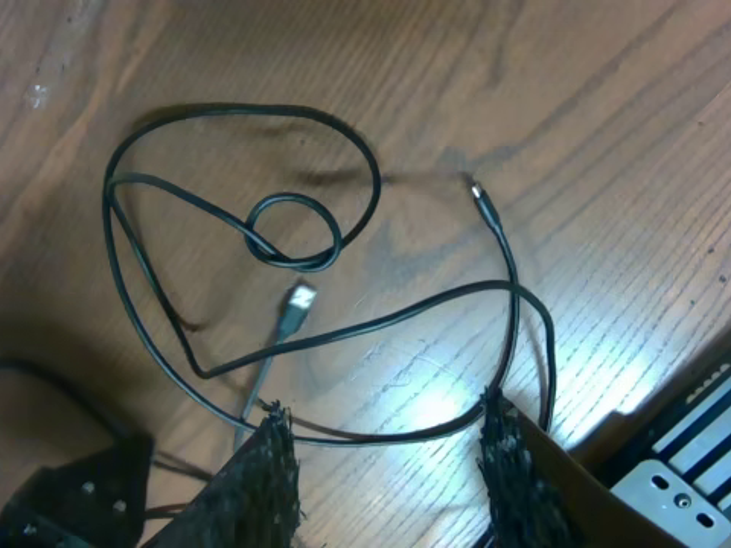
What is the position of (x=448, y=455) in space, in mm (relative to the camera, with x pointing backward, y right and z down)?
(-326, 55, 121)

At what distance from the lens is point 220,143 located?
309 mm

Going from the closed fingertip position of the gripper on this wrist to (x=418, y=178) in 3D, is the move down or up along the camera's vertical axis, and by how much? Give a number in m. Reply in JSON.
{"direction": "up", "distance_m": 0.091}

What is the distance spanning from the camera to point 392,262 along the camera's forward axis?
0.31 meters

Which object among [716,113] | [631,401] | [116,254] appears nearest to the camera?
[716,113]

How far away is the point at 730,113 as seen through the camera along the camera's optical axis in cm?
26.7

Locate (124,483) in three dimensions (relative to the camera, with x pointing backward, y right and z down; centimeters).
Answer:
(-31.1, -15.1, 13.1)

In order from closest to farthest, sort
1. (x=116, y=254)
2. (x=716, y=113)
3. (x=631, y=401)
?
(x=716, y=113)
(x=631, y=401)
(x=116, y=254)

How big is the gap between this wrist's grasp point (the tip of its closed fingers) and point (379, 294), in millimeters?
219

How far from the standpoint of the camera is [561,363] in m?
0.30

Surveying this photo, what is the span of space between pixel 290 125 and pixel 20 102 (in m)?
0.18

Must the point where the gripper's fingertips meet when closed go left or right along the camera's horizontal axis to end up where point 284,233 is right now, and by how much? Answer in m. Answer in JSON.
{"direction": "left", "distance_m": 0.053}

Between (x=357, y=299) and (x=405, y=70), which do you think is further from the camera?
(x=357, y=299)

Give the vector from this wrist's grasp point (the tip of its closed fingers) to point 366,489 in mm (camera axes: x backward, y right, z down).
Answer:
(-244, -1, 113)

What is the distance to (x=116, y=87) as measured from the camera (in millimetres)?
312

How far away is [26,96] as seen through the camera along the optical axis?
0.32m

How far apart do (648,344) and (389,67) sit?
0.23m

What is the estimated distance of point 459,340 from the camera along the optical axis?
0.31 metres

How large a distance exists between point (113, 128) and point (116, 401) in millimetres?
187

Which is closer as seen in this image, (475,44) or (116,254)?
(475,44)

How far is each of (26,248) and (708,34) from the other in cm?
44.1

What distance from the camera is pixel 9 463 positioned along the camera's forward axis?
1.231 feet

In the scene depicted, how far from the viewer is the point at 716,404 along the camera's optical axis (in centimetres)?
28.0

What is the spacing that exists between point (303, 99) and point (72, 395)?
265mm

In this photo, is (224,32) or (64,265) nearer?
(224,32)

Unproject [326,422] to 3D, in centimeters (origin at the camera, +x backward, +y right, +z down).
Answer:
(-33.4, -2.6, 10.0)

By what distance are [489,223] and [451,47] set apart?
0.10 meters
